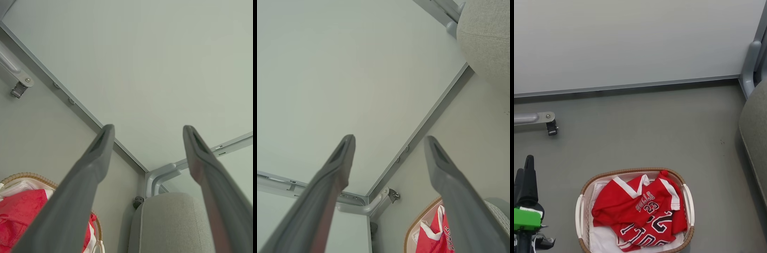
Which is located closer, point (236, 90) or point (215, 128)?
point (236, 90)

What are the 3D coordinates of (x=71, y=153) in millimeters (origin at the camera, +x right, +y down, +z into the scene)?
(-216, 108, 710)

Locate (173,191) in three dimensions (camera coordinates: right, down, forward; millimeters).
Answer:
(297, 409, 1066)

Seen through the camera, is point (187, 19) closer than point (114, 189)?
Yes

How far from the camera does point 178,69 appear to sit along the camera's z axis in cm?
61.7

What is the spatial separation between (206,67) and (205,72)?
0.075 feet

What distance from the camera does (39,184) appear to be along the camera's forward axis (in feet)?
1.376

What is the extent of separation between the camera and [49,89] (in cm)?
75.8

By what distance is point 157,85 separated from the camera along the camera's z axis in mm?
665

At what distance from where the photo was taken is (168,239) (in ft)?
1.871

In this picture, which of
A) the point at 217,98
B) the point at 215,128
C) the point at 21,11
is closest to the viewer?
the point at 21,11

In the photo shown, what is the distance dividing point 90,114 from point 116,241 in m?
0.538

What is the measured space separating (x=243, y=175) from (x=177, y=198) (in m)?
0.520

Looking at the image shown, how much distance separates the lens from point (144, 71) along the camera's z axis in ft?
2.093

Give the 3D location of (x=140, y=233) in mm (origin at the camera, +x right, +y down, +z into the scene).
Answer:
(55, 405, 652)

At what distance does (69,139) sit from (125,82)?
0.327m

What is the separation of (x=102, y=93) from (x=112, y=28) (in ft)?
0.816

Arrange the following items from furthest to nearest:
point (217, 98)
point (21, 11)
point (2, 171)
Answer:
point (217, 98) > point (21, 11) > point (2, 171)

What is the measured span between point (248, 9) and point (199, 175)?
2.097 feet

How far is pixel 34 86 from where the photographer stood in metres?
0.704

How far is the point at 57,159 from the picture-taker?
64.9cm

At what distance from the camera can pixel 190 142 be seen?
89mm

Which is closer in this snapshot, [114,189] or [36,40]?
[36,40]
